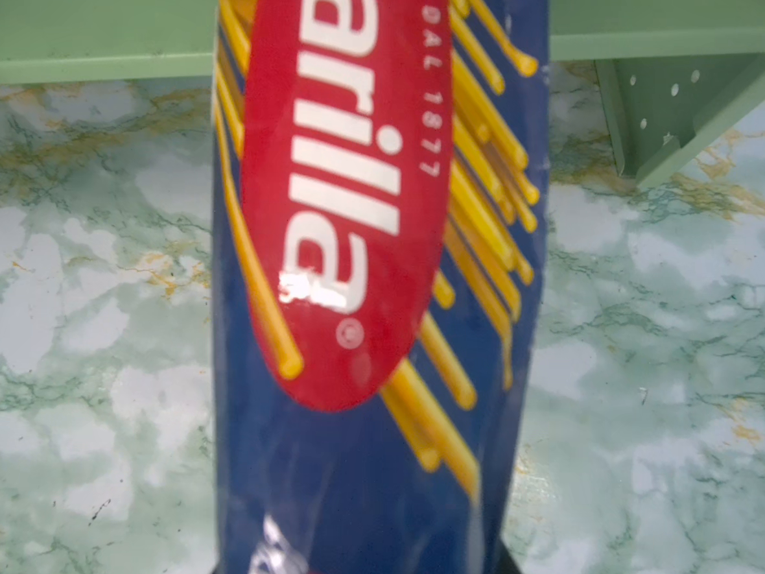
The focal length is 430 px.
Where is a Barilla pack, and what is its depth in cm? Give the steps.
Position in the image: (379, 82)
Edges: (215, 269), (540, 271)
Size in the image = sqrt((540 - 215)^2 + (271 - 269)^2) = 325 px
Real size ≈ 4.8 cm
Distance from the camera = focal length * real size / size in the image = 430 * 4.8 / 325 = 6.4 cm
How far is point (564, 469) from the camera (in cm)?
22.5
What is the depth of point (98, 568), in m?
0.22
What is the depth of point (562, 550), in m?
0.21
